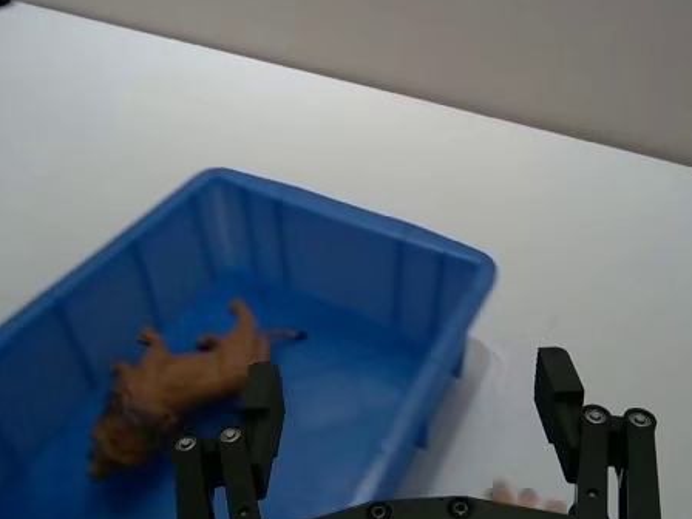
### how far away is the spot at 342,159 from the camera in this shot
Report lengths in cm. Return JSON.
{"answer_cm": 48.5}

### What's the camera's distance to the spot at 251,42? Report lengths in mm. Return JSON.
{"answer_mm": 621}

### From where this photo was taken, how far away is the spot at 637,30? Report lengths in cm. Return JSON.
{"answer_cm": 43.4}

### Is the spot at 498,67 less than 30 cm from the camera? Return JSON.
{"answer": false}

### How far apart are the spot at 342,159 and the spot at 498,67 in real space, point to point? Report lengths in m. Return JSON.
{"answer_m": 0.161}

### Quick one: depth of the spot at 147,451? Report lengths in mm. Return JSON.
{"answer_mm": 280}

